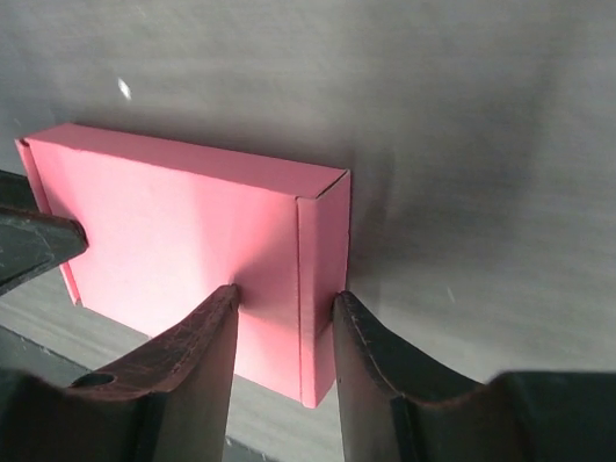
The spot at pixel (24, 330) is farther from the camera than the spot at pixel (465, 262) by 19.6 cm.
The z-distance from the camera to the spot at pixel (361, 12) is 11.4 cm.
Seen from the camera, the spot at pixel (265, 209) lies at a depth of 12.6 cm.
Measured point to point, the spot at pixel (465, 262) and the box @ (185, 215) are 8.7 cm apart.
